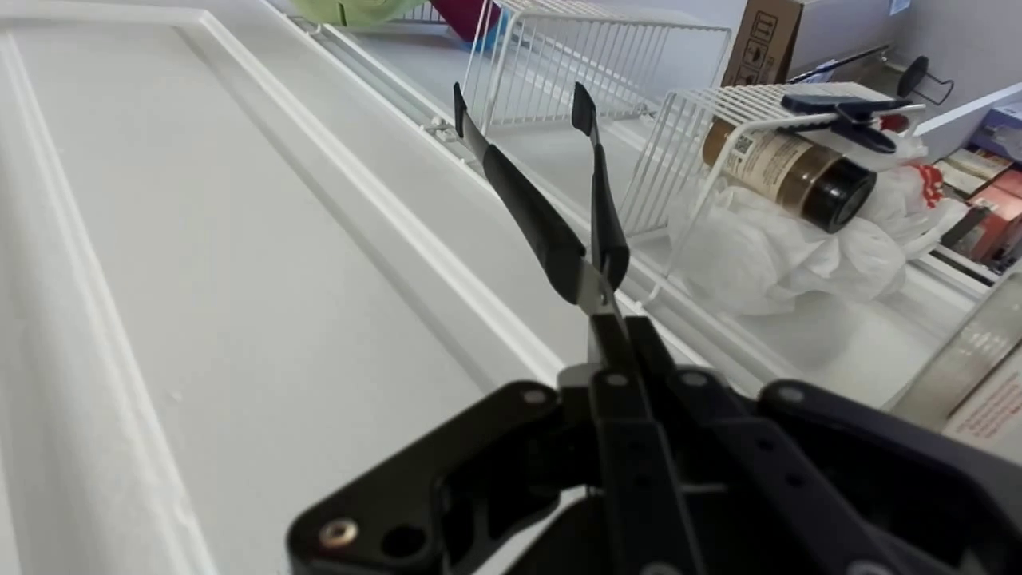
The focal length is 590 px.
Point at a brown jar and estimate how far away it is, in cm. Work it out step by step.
Position in the image: (789, 168)
Edge pixels: (781, 206), (816, 145)
Size in the image = sqrt((816 - 781)^2 + (206 - 145)^2) = 70 px
Real size: about 4.1 cm
Depth = focal length * real size / size in the image = 590 * 4.1 / 70 = 34.6 cm
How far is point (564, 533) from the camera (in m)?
0.087
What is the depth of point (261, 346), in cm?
28.4
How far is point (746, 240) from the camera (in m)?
0.358
